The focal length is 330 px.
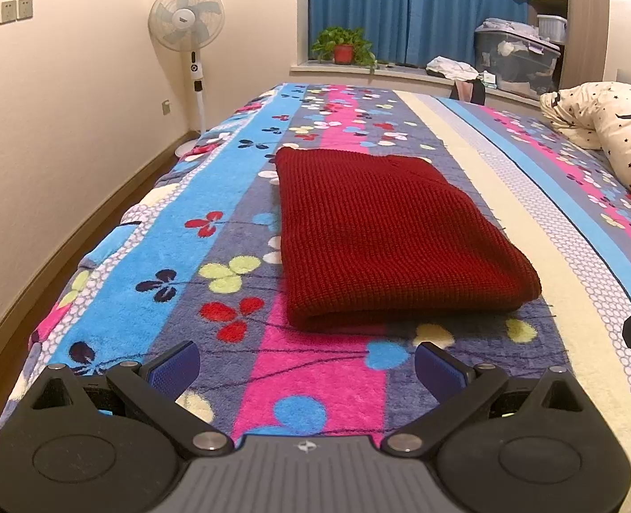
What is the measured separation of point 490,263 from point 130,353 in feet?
1.154

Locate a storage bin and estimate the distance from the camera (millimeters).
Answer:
(519,59), 1653 millimeters

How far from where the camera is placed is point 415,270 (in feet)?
0.936

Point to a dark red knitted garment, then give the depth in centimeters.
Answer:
(390, 238), 31.5 centimeters

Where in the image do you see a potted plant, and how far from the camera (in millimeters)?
(343, 46), 1902 millimeters

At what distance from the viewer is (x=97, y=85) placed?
113.4 centimetres

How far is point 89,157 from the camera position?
1197 mm

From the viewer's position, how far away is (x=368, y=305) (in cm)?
27.9

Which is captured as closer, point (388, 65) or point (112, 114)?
point (112, 114)

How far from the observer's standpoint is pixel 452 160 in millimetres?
699

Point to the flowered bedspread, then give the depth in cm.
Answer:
(212, 233), 42.2 cm

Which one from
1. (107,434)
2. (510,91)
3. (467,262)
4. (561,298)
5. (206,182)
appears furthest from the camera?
(510,91)

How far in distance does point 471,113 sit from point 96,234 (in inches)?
69.72

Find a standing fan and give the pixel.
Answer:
(187, 24)

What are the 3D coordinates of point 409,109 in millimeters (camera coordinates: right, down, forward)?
(348, -542, 1109)

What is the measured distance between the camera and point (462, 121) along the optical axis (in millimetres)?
1068

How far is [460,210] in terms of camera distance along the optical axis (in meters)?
0.326

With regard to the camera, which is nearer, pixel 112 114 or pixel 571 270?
pixel 571 270

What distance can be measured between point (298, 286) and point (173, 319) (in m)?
0.128

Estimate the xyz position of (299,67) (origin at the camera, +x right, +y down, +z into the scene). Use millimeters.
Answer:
(-97, -1197, 1860)

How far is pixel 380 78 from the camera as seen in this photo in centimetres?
186.8

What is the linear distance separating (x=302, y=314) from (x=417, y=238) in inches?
5.31
